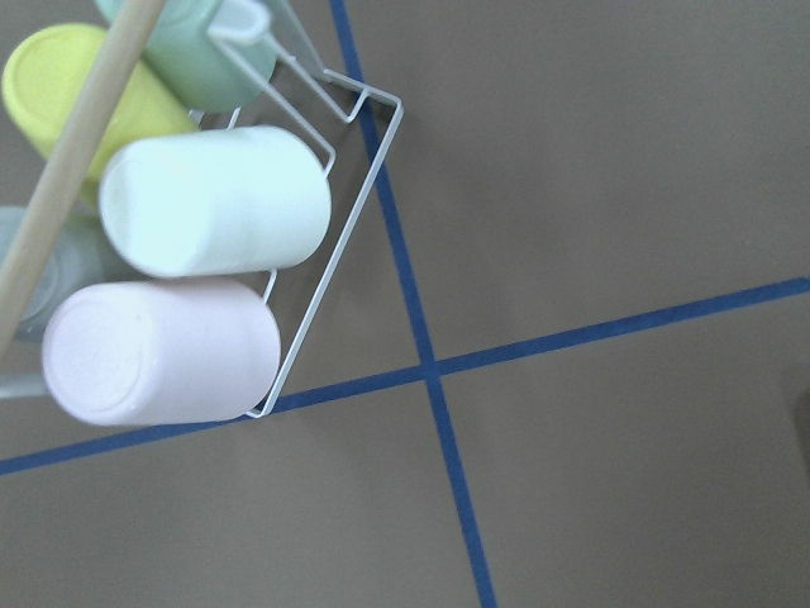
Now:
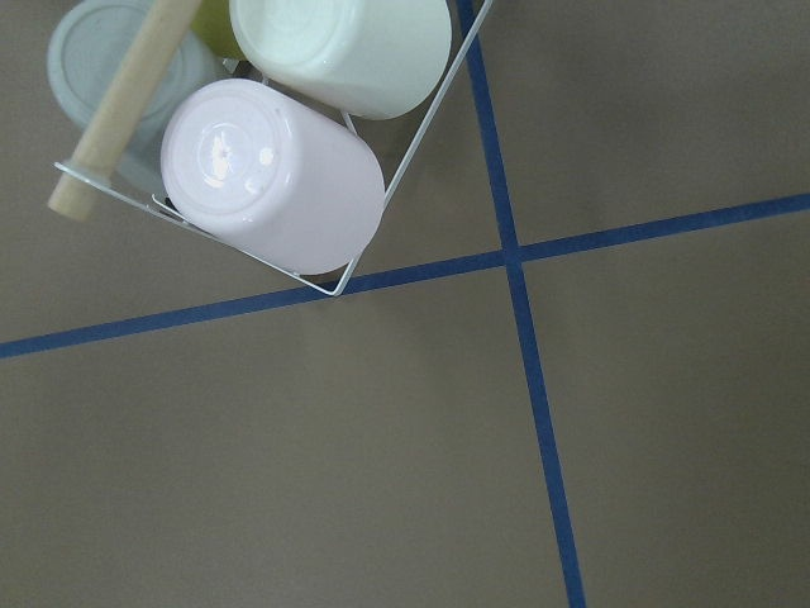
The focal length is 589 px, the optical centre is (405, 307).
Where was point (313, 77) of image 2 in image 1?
[180, 273]
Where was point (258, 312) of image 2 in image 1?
[194, 433]
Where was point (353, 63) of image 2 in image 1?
[217, 255]
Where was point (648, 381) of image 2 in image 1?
[565, 489]
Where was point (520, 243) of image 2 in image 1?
[437, 358]
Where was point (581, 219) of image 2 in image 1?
[492, 333]
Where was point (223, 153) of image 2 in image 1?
[94, 358]
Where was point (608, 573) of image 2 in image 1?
out of view
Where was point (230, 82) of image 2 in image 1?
[99, 291]
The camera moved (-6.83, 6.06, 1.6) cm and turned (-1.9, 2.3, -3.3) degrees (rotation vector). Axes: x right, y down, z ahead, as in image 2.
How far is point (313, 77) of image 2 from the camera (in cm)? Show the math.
Same point in image 1: (180, 273)
Lens distortion: small
Corrected for the turn = (180, 273) rotated by (1.9, -2.3, 3.3) degrees = (155, 239)
Disparity in y = 239 - 77 = 162 px
Pixels from centre = 239 - 307 = -68 px
Depth = (focal length * move down - pixels from centre * move ahead) / disparity = (589 * 6.06 - (-68) * 1.6) / 162 = (3569.34 - (-108.8)) / 162 = 3678.14 / 162 = 22.7 cm
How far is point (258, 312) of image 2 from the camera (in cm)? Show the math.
Same point in image 1: (194, 433)
Lens distortion: small
Corrected for the turn = (194, 433) rotated by (1.9, -2.3, 3.3) degrees = (162, 401)
Disparity in x = 162 - 258 = -96 px
Pixels from centre = 162 - 405 = -243 px
Depth = (focal length * move right - pixels from centre * move ahead) / disparity = (589 * (-6.83) - (-243) * 1.6) / (-96) = (-4022.87 - (-388.8)) / (-96) = -3634.07 / (-96) = 37.9 cm
